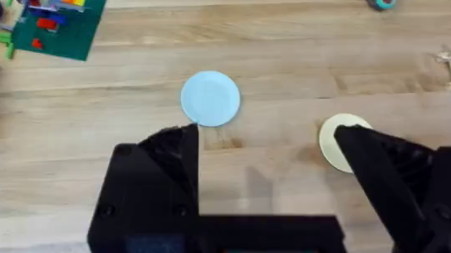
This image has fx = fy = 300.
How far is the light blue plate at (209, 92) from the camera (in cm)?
59.0
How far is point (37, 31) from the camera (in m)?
0.615
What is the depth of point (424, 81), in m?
0.630
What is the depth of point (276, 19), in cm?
65.9
